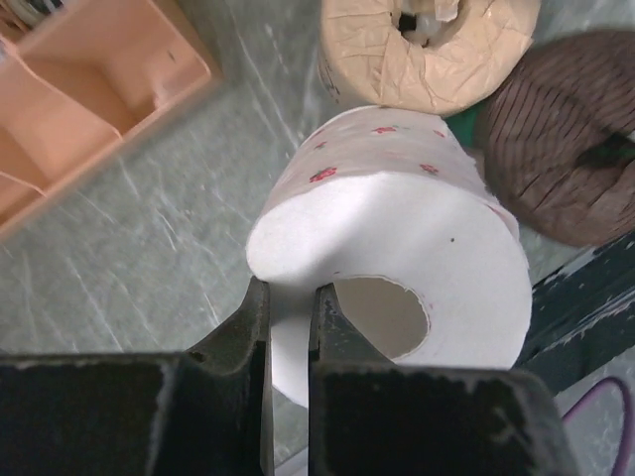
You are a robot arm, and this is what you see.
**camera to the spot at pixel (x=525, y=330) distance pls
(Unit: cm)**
Roughly 13.0 centimetres.

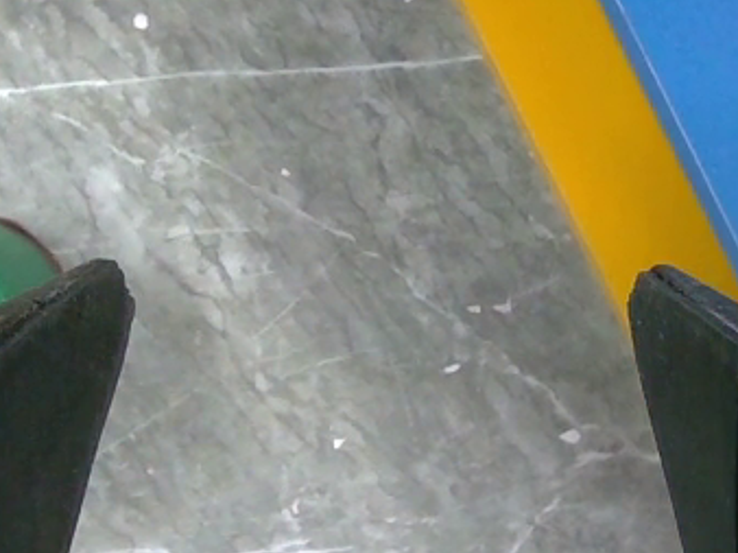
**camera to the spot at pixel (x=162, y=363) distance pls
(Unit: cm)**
Roughly 41.3 centimetres.

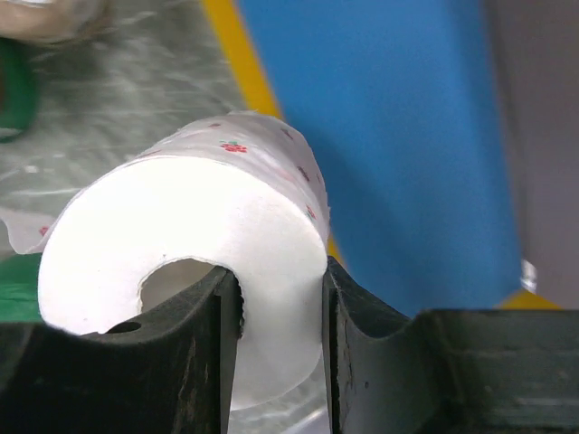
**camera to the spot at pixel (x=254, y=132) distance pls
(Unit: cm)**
Roughly 16.2 centimetres.

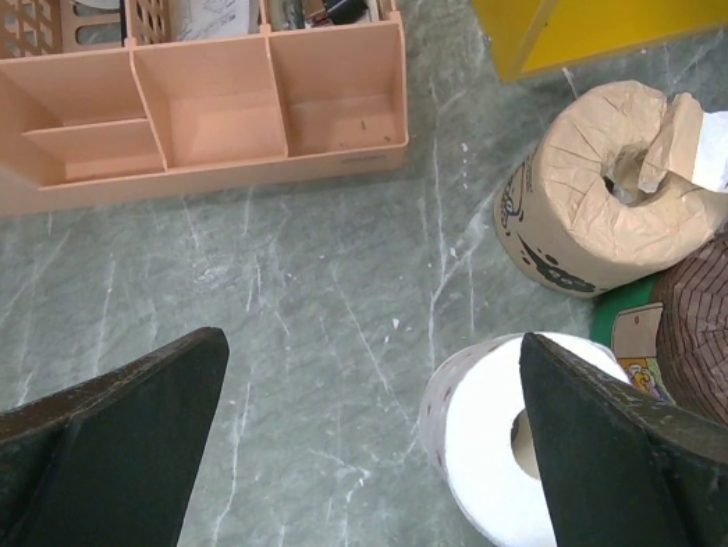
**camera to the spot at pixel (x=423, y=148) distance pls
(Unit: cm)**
Roughly 41.5 centimetres.

